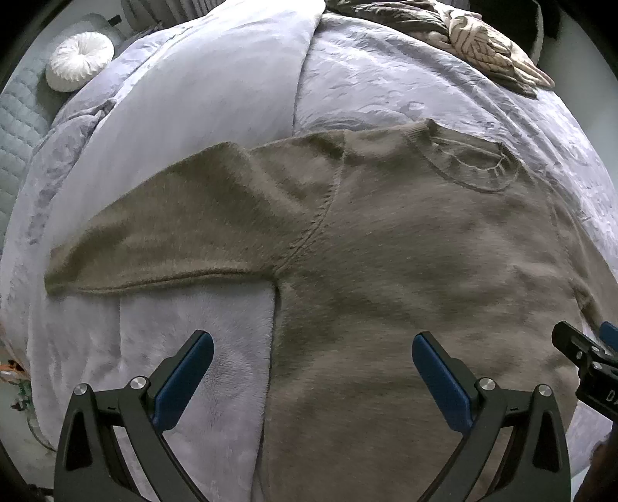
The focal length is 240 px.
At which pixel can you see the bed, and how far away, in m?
(386, 89), 0.266 m

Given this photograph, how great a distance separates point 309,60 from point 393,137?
24.4 centimetres

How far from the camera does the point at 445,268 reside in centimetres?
19.7

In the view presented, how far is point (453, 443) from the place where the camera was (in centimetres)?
14.6

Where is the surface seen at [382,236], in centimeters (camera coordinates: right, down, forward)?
(6.5, -2.3, 20.9)

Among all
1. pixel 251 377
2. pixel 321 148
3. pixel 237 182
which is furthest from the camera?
pixel 321 148

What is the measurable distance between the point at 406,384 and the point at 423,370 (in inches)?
3.89

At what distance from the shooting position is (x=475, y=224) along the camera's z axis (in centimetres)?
20.8

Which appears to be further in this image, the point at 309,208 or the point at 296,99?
the point at 296,99

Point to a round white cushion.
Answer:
(78, 62)

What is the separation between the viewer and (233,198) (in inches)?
8.26

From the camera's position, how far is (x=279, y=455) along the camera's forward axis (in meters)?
0.158

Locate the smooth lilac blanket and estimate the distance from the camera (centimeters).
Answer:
(192,96), 25.1 centimeters

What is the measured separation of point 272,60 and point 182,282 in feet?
1.182

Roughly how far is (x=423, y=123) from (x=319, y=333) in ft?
0.861

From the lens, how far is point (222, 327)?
187 millimetres

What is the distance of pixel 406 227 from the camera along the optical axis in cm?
21.0

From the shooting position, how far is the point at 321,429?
0.542 feet

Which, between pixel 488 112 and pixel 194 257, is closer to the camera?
pixel 194 257

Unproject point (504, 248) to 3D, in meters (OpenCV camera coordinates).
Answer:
(0.212, -0.014, 0.197)
